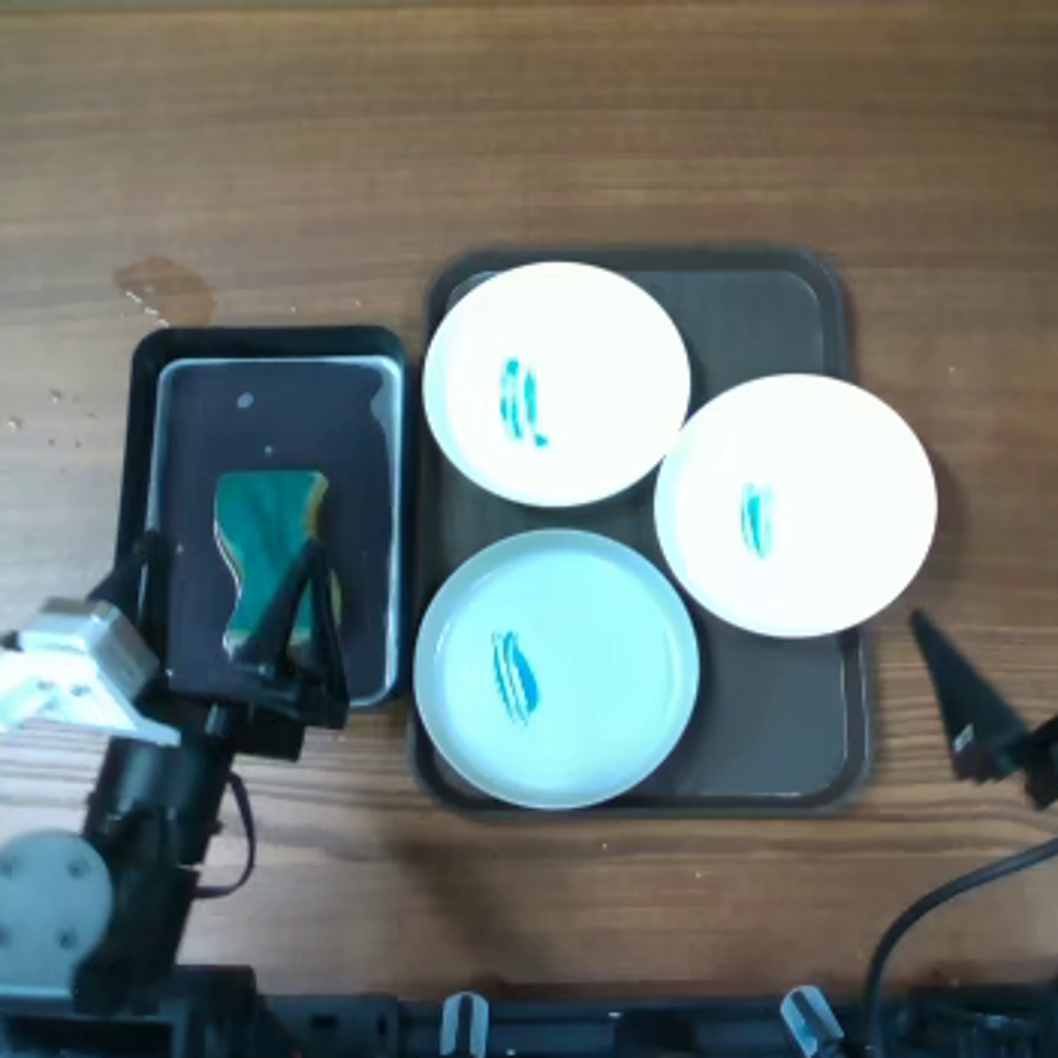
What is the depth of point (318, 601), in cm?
65.5
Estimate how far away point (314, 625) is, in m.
0.656
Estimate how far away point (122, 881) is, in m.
0.547
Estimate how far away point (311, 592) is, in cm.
65.7
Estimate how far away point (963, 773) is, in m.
0.613
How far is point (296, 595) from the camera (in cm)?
63.9
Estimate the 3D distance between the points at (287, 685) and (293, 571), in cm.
5.8
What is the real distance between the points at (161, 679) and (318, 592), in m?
0.082
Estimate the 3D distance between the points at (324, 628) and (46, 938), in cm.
18.7
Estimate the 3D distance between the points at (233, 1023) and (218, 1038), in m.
0.010
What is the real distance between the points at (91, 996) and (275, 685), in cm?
14.7
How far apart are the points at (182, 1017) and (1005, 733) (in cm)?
37.2
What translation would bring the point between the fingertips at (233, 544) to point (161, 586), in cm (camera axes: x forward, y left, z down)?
2.3, 4.3, 2.2
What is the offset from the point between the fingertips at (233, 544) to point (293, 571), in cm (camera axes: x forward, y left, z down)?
-3.9, -3.8, 1.3
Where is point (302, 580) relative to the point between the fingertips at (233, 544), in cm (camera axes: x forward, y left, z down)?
-3.6, -4.2, 1.7
